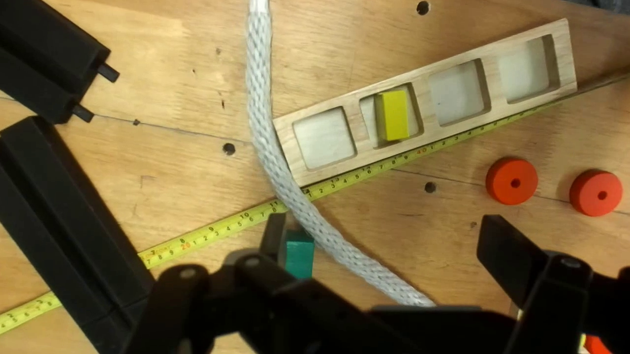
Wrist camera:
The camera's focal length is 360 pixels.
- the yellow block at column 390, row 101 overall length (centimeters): 3
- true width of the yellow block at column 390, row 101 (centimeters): 2
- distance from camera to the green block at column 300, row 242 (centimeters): 26
